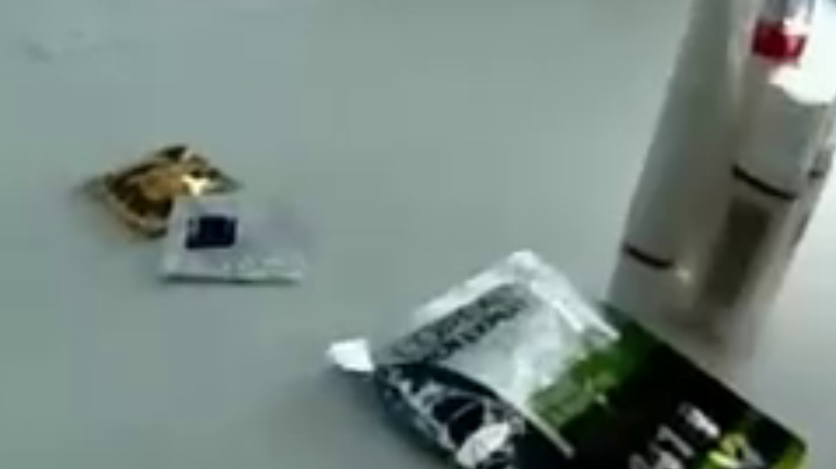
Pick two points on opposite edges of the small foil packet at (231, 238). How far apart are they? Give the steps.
Real size ≈ 6.4 cm
Edges: (166, 238), (302, 238)
Apparent size = 302 − 166 = 136 px
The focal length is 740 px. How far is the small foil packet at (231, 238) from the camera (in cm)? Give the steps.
Depth = focal length × real size ÷ apparent size = 740 × 6.4 ÷ 136 = 34.8 cm
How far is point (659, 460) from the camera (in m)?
0.240
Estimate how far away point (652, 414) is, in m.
0.258
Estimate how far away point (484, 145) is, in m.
0.430
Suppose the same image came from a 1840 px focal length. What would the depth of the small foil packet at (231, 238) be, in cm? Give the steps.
Depth = focal length × real size ÷ apparent size = 1840 × 6.4 ÷ 136 = 86.6 cm
